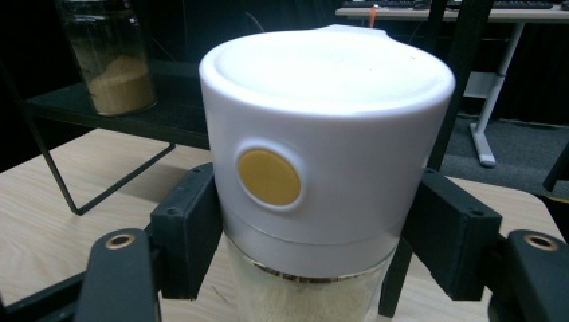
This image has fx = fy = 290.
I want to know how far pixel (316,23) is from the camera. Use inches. The camera is 67.2 in from pixel (316,23).
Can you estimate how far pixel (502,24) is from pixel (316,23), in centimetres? Looks like 95.6 cm.
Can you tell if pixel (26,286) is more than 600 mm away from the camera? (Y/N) N
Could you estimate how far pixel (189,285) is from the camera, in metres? I'd say 0.070 m.
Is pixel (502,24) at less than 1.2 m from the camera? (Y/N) N
